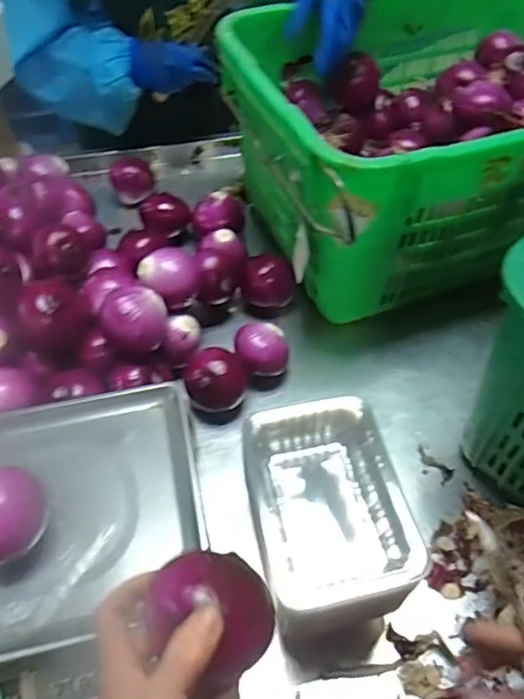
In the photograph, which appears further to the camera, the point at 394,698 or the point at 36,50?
the point at 36,50

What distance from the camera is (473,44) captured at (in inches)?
35.61

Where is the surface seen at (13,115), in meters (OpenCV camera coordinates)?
(-0.919, -0.864, 2.027)

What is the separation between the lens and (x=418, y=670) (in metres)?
0.52

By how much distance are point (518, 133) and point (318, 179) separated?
20.6cm

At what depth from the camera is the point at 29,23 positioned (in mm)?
856

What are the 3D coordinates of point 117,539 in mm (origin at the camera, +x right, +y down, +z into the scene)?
(-134, 175, 507)

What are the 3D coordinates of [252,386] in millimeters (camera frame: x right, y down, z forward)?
(-12, 50, 739)

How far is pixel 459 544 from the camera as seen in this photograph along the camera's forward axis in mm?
597

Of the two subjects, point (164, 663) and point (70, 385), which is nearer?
point (164, 663)

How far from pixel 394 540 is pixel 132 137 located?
88.2 centimetres

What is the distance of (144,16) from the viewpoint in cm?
86.7

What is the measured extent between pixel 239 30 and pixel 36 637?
74.5 centimetres

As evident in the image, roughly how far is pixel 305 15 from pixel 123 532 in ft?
2.17

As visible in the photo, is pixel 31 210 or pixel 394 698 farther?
pixel 31 210

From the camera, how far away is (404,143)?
32.89 inches

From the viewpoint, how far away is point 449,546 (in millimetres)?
597

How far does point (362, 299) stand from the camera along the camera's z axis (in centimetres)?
75.4

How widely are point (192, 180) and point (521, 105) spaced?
1.829ft

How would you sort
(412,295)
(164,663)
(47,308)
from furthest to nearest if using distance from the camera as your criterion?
(412,295)
(47,308)
(164,663)

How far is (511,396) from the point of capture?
1.714 feet

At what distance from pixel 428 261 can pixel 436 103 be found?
271 mm

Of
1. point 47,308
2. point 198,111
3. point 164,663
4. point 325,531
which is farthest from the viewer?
point 198,111
